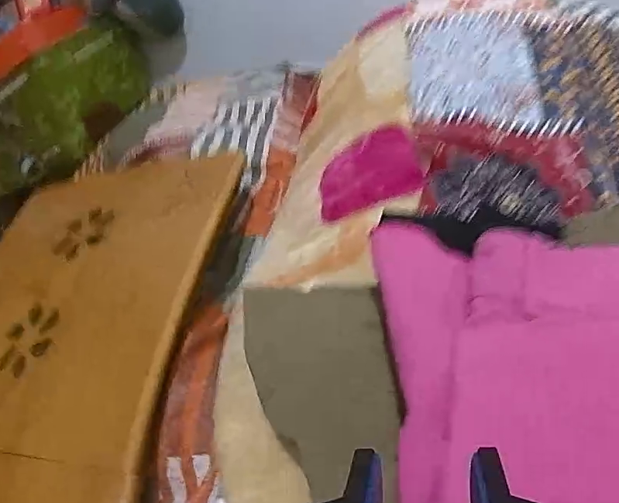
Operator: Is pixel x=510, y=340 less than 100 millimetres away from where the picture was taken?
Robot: no
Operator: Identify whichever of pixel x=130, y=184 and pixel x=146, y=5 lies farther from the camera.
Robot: pixel x=146, y=5
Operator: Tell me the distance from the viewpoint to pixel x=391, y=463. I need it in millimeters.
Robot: 183 millimetres
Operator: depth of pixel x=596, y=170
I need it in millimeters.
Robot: 357 millimetres
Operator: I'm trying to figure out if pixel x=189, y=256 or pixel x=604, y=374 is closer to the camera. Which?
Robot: pixel x=604, y=374
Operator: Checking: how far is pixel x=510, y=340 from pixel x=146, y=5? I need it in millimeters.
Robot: 1330 millimetres
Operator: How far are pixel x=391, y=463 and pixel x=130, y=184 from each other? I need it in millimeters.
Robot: 457 millimetres
